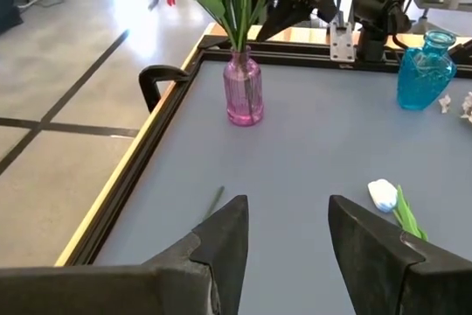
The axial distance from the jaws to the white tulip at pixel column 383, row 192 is 236 mm.
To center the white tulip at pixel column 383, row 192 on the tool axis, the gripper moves 146 mm to the right and 109 mm down.
